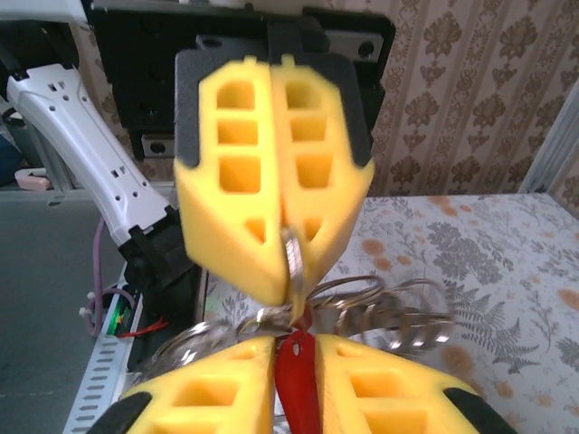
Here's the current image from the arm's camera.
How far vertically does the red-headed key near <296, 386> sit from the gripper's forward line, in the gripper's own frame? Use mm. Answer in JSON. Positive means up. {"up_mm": -6}
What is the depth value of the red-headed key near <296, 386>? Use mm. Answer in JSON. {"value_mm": 91}
